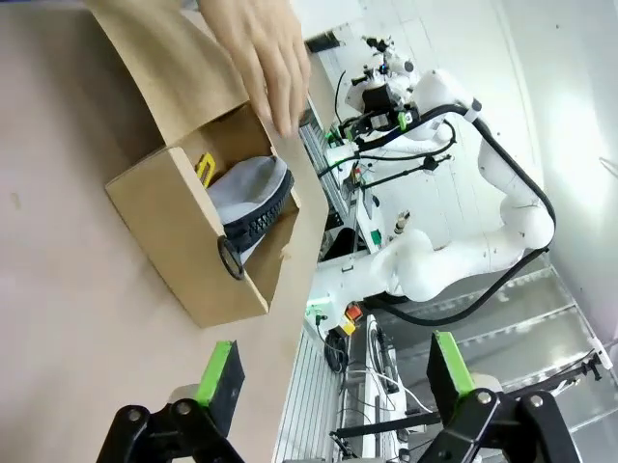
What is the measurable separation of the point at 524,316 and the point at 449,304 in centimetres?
76.9

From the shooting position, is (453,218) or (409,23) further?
(453,218)

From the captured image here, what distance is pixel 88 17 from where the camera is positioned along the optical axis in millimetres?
286

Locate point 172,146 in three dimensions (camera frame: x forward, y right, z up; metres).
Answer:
(0.265, -0.112, 0.074)

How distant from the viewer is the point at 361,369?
108.2cm

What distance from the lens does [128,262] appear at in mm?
294

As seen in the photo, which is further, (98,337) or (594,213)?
(594,213)

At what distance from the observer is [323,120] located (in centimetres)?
192.0

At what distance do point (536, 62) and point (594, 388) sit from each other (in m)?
2.77

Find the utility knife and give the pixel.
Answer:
(204, 169)

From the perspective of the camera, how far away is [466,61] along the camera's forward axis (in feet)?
8.76

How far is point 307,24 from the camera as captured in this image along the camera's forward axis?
1.84m

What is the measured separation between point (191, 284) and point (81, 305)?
0.11 meters

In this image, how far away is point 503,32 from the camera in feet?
8.02

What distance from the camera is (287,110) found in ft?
1.03

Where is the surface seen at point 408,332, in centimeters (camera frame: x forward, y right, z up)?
(349.8, 104.8, -100.3)

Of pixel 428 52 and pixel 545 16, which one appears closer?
pixel 545 16

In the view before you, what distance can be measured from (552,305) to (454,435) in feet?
11.65
